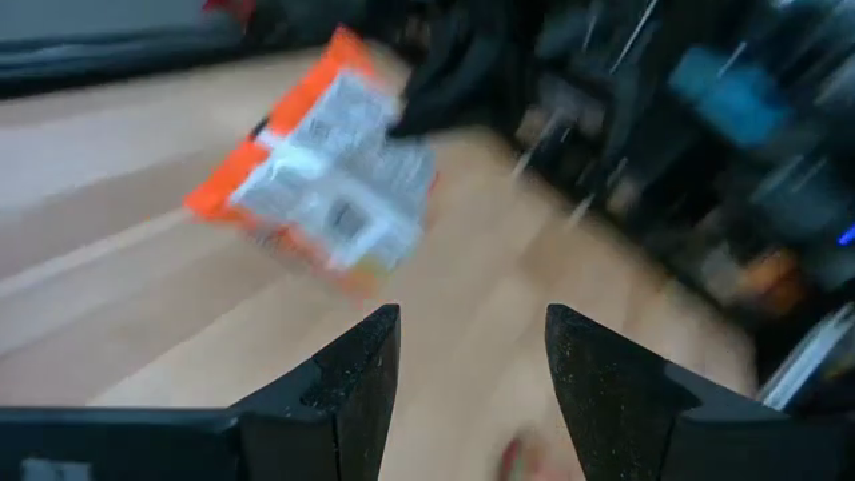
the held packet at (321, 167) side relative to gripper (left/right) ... left
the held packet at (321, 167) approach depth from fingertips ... 14 cm
